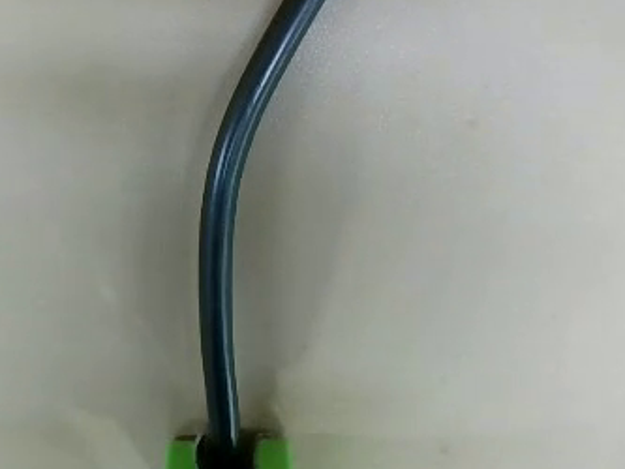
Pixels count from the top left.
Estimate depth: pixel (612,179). Approx. 14.1 cm.
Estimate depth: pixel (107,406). Approx. 14.4 cm.
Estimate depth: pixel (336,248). Approx. 13.9 cm.
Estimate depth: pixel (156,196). Approx. 13.1 cm.
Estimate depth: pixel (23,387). Approx. 14.0 cm.
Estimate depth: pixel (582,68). Approx. 13.3 cm.
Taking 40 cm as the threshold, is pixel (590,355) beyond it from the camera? No.
